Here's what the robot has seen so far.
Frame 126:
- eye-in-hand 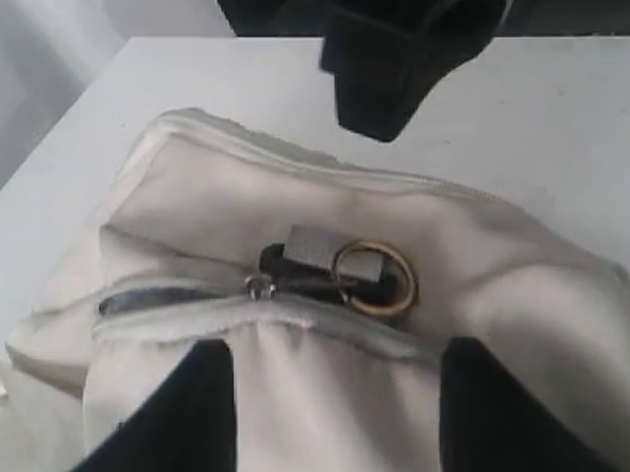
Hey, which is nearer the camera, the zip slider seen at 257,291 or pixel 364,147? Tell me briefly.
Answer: Going with the zip slider seen at 257,291.
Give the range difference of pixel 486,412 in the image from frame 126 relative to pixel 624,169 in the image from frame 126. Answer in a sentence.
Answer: My estimate is -32.5 cm.
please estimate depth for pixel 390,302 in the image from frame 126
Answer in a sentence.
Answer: It's 22.8 cm away.
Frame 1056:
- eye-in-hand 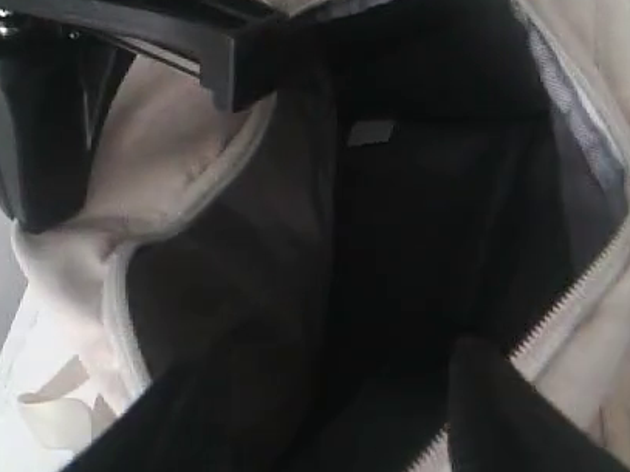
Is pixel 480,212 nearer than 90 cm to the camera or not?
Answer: Yes.
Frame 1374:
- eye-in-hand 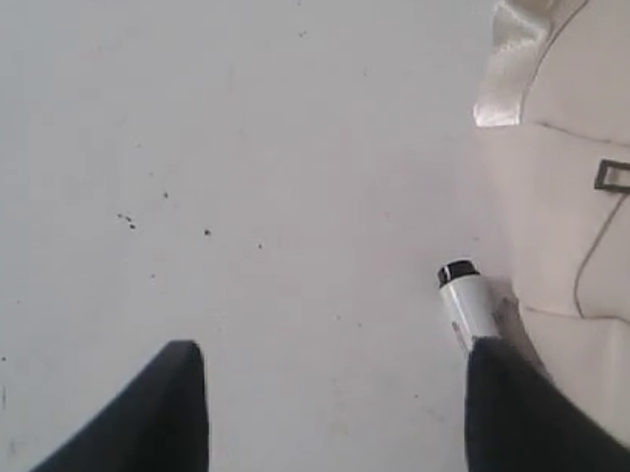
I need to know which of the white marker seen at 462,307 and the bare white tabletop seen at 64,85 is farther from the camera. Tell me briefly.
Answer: the bare white tabletop
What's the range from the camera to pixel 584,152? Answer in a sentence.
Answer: It's roughly 25.9 cm from the lens.
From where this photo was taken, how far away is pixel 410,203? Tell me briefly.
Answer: Roughly 26.5 cm.
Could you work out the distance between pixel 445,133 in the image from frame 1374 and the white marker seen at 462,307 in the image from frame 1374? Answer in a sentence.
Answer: That's roughly 7.4 cm.
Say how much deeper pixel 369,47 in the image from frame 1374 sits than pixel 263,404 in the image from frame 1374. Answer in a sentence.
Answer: That's about 6.8 cm.
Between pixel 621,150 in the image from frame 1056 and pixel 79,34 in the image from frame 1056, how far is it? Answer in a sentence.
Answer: It comes to 15.9 cm.
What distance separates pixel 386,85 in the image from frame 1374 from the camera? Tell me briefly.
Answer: Estimated at 29.1 cm.
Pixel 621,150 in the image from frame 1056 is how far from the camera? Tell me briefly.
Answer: Estimated at 22.2 cm.
